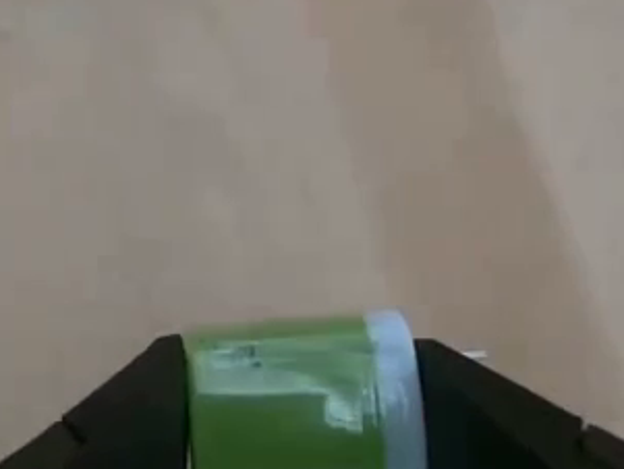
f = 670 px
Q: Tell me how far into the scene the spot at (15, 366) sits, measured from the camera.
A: 0.155 m.
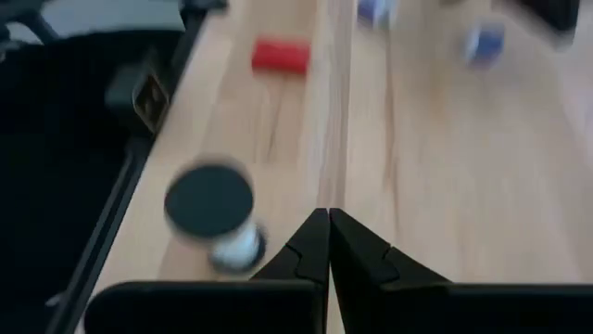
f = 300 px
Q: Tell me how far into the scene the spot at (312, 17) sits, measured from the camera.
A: 0.396 m.
